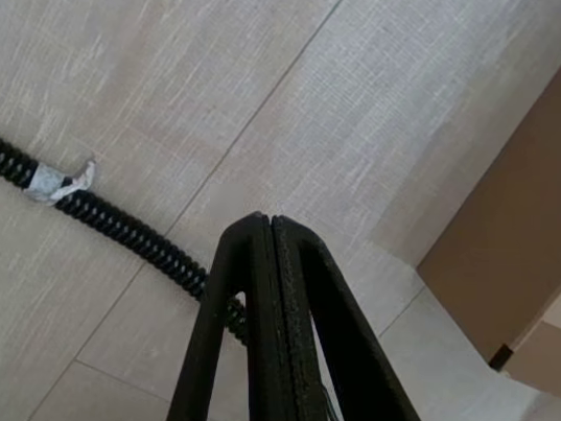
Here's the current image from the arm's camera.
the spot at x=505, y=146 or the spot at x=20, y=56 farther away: the spot at x=505, y=146
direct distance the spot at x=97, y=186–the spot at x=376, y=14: 0.205m
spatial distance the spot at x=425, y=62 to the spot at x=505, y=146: 0.089m
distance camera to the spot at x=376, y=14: 0.435m
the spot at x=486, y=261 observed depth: 0.468m
